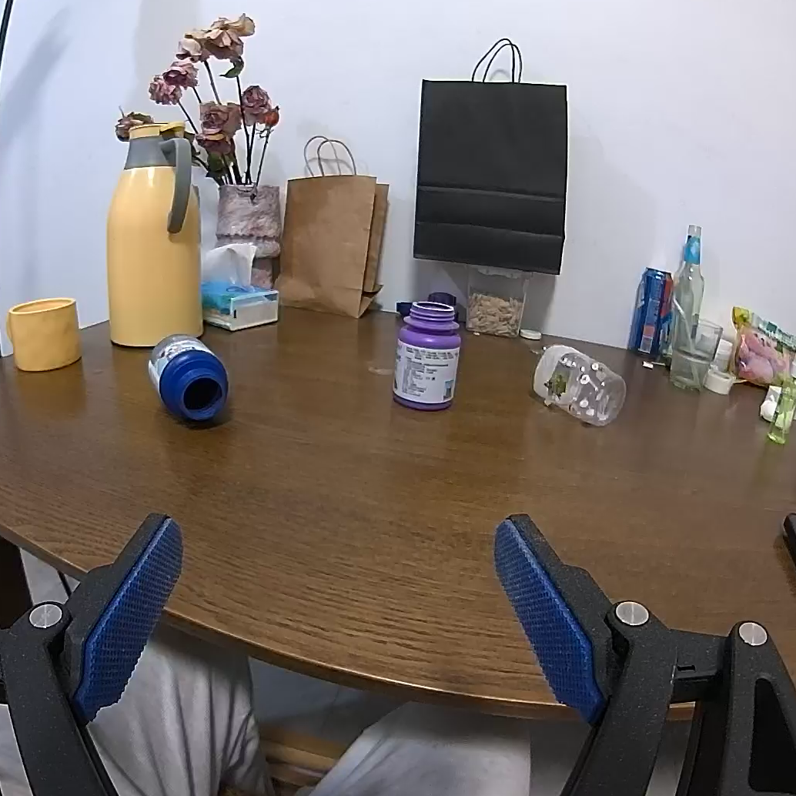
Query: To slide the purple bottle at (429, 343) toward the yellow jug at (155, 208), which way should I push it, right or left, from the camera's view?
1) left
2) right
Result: 1)
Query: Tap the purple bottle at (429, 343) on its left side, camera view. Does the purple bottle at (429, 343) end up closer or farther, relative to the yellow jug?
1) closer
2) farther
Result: 2)
